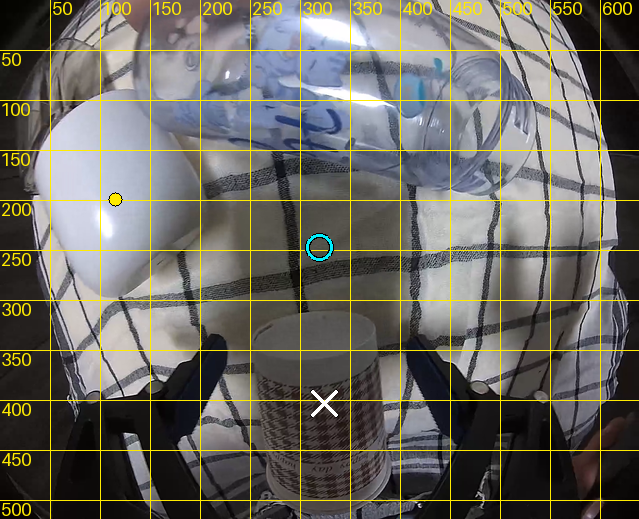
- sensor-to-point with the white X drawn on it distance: 7 centimeters
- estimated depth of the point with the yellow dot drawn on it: 5 centimeters
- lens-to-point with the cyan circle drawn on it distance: 11 centimeters
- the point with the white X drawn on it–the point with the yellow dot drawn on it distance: 9 centimeters
